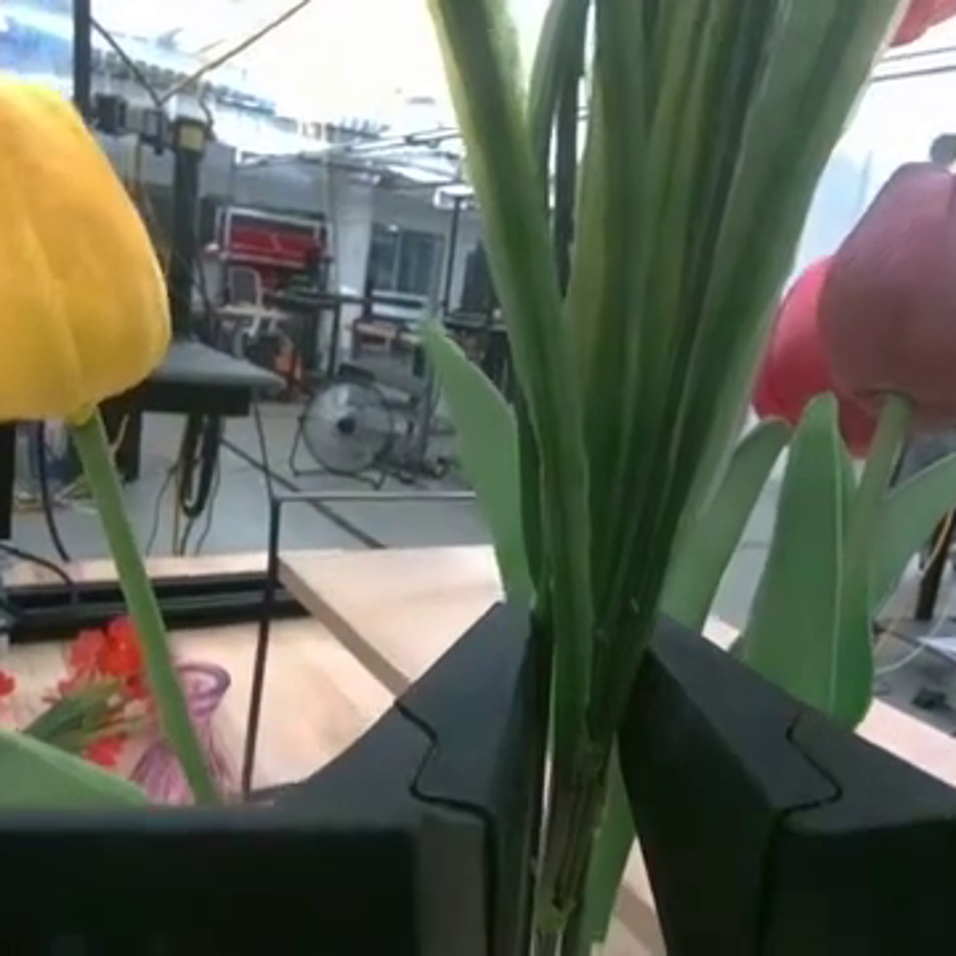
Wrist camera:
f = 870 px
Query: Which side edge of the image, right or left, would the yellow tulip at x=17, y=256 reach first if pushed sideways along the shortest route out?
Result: left
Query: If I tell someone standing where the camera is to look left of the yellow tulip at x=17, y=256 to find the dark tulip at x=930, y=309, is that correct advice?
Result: no
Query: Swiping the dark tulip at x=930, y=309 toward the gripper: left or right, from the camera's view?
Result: left
